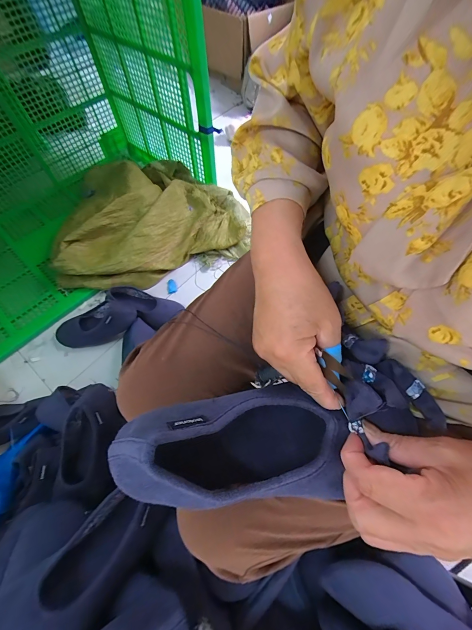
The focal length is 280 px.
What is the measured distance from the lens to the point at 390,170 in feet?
0.56

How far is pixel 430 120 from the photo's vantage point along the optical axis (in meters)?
0.16

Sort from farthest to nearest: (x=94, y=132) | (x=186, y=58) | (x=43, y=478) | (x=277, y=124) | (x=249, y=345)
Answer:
(x=94, y=132) > (x=186, y=58) > (x=43, y=478) > (x=249, y=345) > (x=277, y=124)

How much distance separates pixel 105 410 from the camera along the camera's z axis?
53.4 centimetres

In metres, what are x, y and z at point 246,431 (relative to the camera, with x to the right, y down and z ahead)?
(0.009, 0.104, 0.249)

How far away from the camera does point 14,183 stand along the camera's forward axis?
1.03 metres

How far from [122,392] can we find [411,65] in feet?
1.15

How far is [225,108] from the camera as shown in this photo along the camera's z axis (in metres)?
1.49

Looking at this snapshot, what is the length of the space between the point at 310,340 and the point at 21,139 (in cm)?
126.8

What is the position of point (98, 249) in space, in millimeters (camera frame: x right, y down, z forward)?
(-431, -205, 876)

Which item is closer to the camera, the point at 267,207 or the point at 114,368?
the point at 267,207

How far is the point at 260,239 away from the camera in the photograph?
0.25m

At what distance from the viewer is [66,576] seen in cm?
32.5

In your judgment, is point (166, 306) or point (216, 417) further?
point (166, 306)

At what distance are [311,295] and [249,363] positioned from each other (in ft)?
0.45

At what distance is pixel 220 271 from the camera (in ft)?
3.19

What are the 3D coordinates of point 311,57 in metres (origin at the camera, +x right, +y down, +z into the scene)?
(0.051, -0.173, 0.188)

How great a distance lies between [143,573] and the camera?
1.223ft

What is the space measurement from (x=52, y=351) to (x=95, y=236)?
1.221 feet

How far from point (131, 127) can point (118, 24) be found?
34.7 cm

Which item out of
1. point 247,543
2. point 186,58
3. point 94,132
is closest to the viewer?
point 247,543

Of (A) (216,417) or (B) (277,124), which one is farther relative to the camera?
(B) (277,124)

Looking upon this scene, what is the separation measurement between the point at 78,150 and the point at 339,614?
155.0 cm
